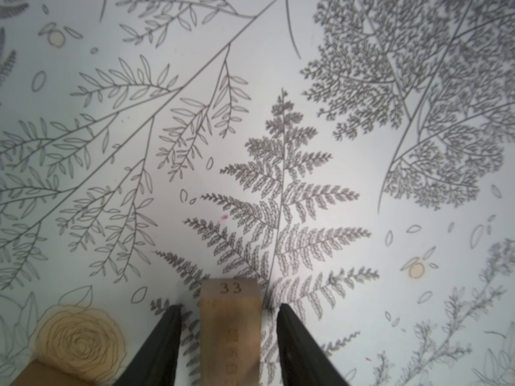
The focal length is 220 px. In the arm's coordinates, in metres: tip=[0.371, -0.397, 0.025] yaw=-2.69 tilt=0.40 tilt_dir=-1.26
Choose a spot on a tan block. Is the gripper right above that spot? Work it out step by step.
Tan block: at (231, 334)
Spot straight below the gripper: (225, 314)
Offset right in the picture ~ 0.002 m
Offset up in the picture ~ -0.001 m
Picture right, in the arm's axes = (cos(yaw), sin(yaw)) = (cos(-2.69), sin(-2.69)) = (-0.900, -0.436)
Picture up, in the arm's axes = (-sin(yaw), cos(yaw)) = (0.436, -0.900)
Move = offset right * picture right + offset up * picture up = 0.002 * (-0.900, -0.436) + (-0.001) * (0.436, -0.900) = (-0.002, 0.000) m
New position = tip + move = (0.371, -0.397) + (-0.002, 0.000) = (0.369, -0.397) m
Length of the move = sqrt((-0.002)**2 + 0.000**2) = 0.002 m
Lined up (within 0.02 m)? 0.002 < 0.02, so yes
